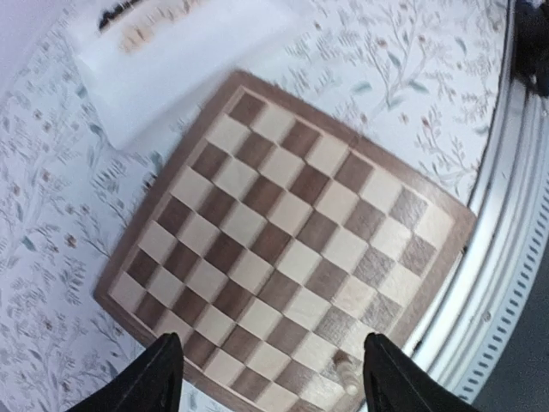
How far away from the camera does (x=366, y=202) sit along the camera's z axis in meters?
0.248

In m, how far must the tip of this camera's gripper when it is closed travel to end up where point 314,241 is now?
0.159

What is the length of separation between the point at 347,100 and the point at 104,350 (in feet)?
1.302

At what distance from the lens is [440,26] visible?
0.290 m

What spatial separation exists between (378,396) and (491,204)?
0.279 meters

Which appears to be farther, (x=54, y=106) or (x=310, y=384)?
(x=54, y=106)

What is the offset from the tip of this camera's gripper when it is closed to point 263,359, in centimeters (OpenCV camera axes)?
(-0.8, 9.0, 14.4)

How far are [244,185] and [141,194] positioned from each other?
12.3cm

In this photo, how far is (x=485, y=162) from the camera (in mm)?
264

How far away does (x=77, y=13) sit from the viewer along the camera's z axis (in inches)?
14.03

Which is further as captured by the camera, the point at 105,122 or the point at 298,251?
the point at 105,122

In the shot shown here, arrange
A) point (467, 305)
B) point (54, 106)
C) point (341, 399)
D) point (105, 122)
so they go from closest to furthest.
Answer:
point (341, 399)
point (467, 305)
point (105, 122)
point (54, 106)

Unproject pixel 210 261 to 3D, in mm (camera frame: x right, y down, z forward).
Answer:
(-55, 53, 254)

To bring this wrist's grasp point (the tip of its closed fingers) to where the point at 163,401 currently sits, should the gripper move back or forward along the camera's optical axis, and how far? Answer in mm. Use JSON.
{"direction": "back", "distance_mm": 18}

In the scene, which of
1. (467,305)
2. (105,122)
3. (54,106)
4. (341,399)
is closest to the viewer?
(341,399)

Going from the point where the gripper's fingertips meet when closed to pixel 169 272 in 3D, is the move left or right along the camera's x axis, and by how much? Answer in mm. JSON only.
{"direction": "left", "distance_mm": 96}

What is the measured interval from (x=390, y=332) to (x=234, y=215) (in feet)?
0.581

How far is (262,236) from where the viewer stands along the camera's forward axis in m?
0.253

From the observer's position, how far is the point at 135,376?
63 millimetres

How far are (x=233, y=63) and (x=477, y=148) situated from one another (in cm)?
29.1

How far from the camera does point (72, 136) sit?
318 millimetres

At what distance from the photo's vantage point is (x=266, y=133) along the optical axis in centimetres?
26.5

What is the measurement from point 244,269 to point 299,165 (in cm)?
10.4

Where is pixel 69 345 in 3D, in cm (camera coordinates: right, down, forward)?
(-25.9, 18.4, 28.3)

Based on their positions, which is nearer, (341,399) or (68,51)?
(341,399)

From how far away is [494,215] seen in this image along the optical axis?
0.256 m

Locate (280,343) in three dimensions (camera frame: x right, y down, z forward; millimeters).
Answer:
(7, 125, 239)
